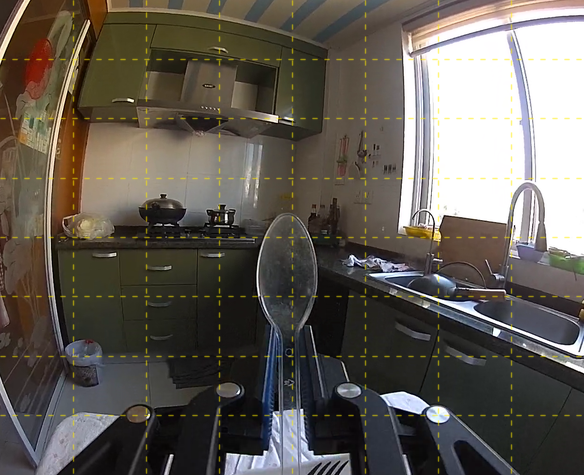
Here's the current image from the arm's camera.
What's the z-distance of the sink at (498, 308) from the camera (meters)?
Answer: 0.77 m.
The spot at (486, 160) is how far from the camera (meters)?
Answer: 1.14 m.
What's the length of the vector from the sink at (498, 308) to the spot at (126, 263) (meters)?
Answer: 1.78 m.
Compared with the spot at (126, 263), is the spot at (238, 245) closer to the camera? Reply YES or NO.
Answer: NO.
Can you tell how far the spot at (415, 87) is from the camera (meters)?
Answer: 1.48 m.
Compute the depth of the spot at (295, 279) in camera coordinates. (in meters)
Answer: 0.13 m.
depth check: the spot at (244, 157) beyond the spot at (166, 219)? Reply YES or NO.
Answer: YES.
